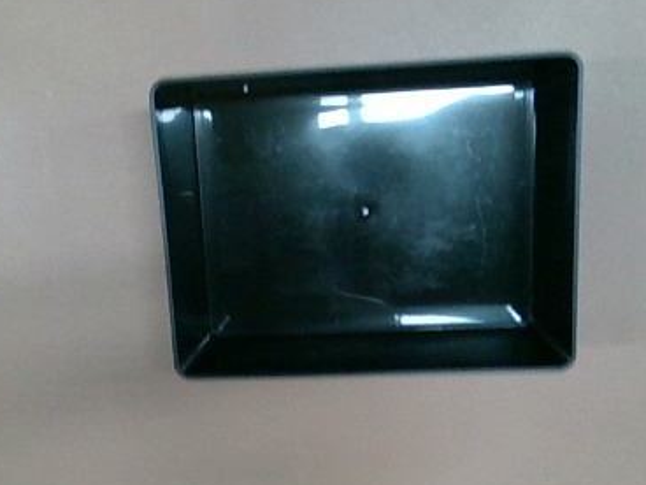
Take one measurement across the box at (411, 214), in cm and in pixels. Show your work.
Real size ~ 33.5 cm
Endpoints: (163, 222), (576, 210)
Size in pixels = sqrt((576 - 163)**2 + (222 - 210)**2) = 413 px
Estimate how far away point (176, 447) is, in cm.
69.3
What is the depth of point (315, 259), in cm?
63.9
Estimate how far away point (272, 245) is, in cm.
64.0
